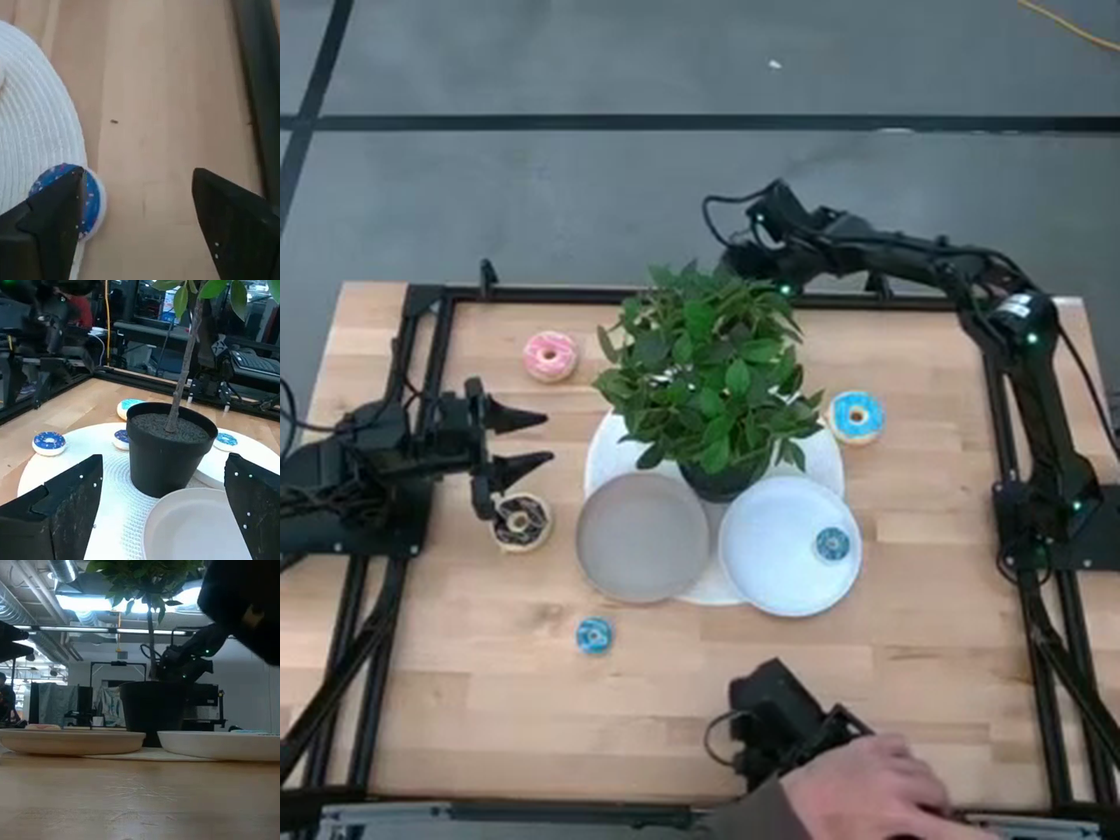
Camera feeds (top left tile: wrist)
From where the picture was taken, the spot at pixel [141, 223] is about one hundred sixty-four millimetres away.
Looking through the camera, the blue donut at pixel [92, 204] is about one hundred forty-eight millimetres away.
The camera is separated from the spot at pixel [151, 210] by one hundred sixty-seven millimetres.
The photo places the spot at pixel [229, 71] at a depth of two hundred three millimetres.
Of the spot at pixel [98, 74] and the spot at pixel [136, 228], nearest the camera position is the spot at pixel [136, 228].
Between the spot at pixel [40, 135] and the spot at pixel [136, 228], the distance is ninety-three millimetres.
